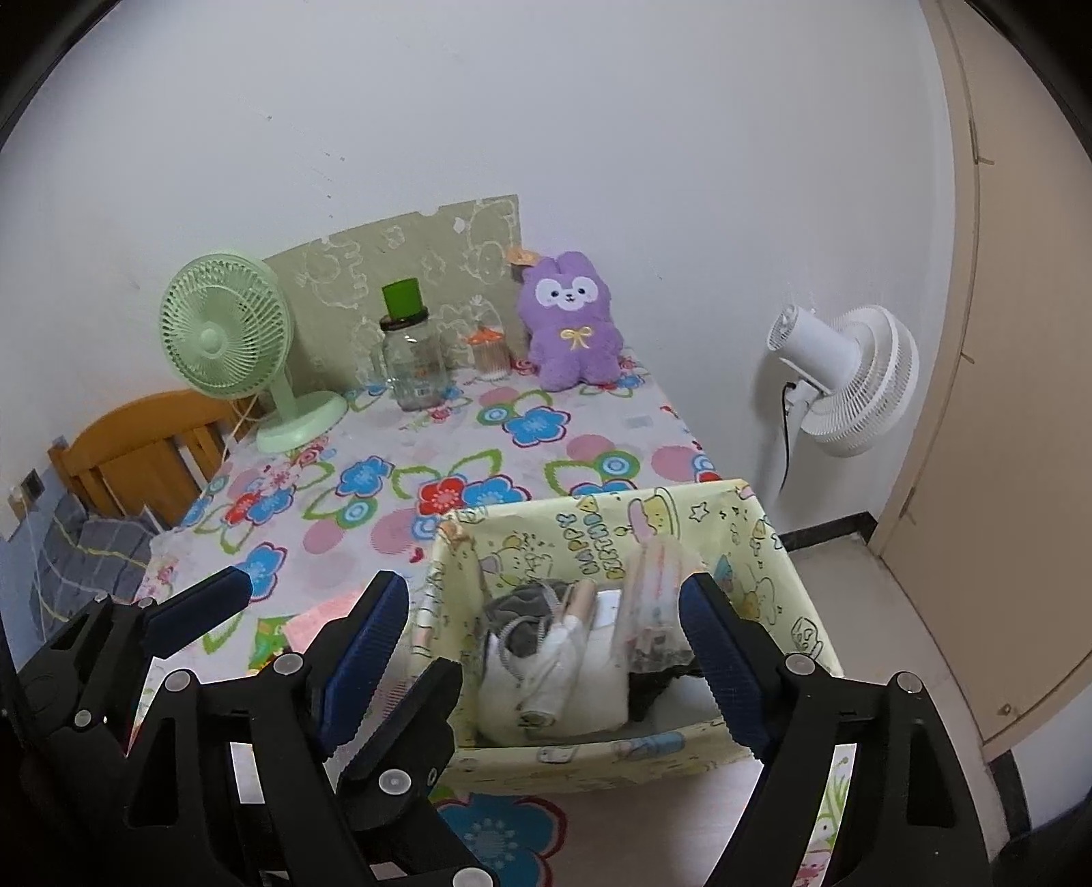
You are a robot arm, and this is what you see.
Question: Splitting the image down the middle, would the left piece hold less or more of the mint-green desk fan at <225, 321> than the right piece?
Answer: More.

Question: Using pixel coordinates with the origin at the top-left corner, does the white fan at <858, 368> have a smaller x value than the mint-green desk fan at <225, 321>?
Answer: No.

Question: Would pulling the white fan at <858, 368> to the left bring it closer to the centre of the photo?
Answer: Yes.

